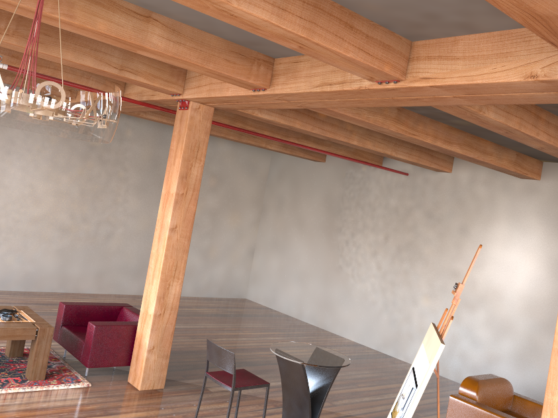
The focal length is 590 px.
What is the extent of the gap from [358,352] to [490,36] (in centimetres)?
708

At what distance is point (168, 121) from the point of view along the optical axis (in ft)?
30.5

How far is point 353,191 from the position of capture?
10.9 metres

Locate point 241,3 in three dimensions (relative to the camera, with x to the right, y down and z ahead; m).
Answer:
(-0.19, -1.05, 2.98)

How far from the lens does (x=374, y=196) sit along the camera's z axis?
34.3 feet

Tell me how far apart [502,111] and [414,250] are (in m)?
5.24

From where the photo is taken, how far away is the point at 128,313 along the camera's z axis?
7.14 meters

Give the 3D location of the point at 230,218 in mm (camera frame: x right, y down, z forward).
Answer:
(-1027, 199, 12378)

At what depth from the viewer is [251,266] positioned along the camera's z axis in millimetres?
12879

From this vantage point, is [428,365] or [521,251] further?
[521,251]

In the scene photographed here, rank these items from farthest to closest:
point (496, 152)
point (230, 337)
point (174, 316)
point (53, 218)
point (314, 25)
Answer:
point (53, 218), point (230, 337), point (496, 152), point (174, 316), point (314, 25)

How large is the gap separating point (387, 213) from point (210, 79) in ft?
17.4

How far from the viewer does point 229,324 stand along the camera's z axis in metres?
10.1

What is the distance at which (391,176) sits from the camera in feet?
33.5

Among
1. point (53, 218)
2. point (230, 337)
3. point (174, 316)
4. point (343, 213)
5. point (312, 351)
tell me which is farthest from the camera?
point (343, 213)

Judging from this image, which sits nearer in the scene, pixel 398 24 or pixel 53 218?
pixel 398 24

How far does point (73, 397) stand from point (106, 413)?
17.7 inches

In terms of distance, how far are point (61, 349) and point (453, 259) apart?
225 inches

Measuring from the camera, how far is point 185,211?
6292mm

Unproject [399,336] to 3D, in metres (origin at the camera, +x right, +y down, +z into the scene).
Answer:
(1.98, 2.09, 9.67)

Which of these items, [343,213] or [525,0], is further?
[343,213]

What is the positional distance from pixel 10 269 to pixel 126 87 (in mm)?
4361

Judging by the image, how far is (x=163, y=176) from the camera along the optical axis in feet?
37.0
